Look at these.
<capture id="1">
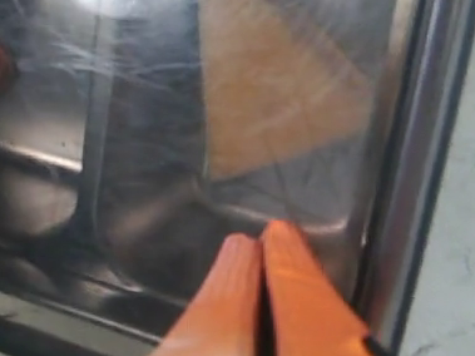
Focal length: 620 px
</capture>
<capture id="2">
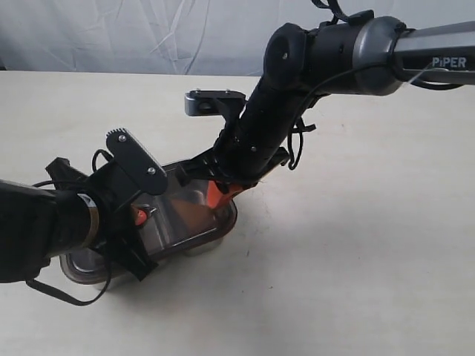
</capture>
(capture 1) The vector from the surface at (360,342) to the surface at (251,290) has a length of two centimetres.
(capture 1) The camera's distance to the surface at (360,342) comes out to eight centimetres.
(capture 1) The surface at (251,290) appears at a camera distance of ten centimetres.
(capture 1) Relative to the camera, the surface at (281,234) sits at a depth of twelve centimetres.
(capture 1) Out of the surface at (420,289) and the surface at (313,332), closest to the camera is the surface at (313,332).
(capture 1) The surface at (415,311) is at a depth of nineteen centimetres.
